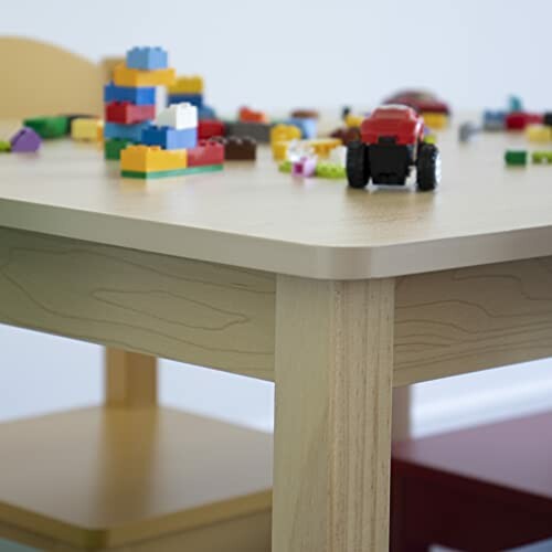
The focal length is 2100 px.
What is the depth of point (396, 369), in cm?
160.4
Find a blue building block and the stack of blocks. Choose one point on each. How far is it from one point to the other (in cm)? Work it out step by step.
Blue building block: pixel (170, 137), depth ~ 194.2 cm
Stack of blocks: pixel (134, 97), depth ~ 212.4 cm
Offset in the image plane ~ 7.0 cm
Depth offset = 212.4 - 194.2 = 18.2 cm
Distance = sqrt(offset in the image plane**2 + depth offset**2) = sqrt(7.0**2 + 18.2**2) = 19.5 cm
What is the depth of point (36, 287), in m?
1.773
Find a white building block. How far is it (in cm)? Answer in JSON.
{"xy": [178, 116], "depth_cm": 192.7}
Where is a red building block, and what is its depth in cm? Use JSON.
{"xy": [128, 113], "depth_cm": 210.5}
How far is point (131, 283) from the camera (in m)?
1.684
